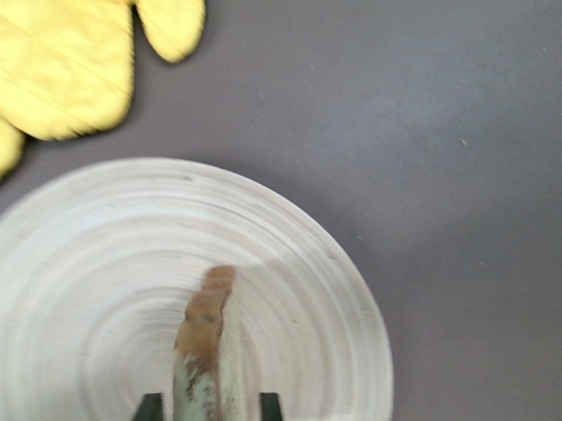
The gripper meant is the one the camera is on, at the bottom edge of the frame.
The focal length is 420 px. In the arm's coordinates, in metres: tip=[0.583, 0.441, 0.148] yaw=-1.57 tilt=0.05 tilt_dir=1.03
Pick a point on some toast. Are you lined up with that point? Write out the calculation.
Toast: pixel (205, 392)
Where the gripper would land: (210, 414)
Gap right in the picture: about 0.000 m
Gap up in the picture: about 0.017 m
Picture right, in the arm's axes = (cos(yaw), sin(yaw)) = (cos(-1.57), sin(-1.57)) = (0.001, -1.000)
Picture up, in the arm's axes = (-sin(yaw), cos(yaw)) = (1.000, 0.001)
Move = gap right * picture right + gap up * picture up = 0.000 * (0.001, -1.000) + 0.017 * (1.000, 0.001) = (0.017, 0.000) m
Target = tip + move = (0.583, 0.441) + (0.017, 0.000) = (0.600, 0.441) m
Length of the move = sqrt(0.017^2 + 0.000^2) = 0.017 m
Lined up (within 0.02 m)? 0.017 < 0.02, so yes
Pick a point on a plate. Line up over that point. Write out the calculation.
Plate: pixel (52, 327)
Where the gripper would land: (210, 414)
Gap right in the picture: about -0.124 m
Gap up in the picture: about 0.003 m
Picture right, in the arm's axes = (cos(yaw), sin(yaw)) = (cos(-1.57), sin(-1.57)) = (0.001, -1.000)
Picture up, in the arm's axes = (-sin(yaw), cos(yaw)) = (1.000, 0.001)
Move = gap right * picture right + gap up * picture up = -0.124 * (0.001, -1.000) + 0.003 * (1.000, 0.001) = (0.003, 0.124) m
Target = tip + move = (0.583, 0.441) + (0.003, 0.124) = (0.586, 0.565) m
Length of the move = sqrt(0.003^2 + 0.124^2) = 0.124 m
Lined up to begin with (within 0.02 m)? 0.124 >= 0.02, so no
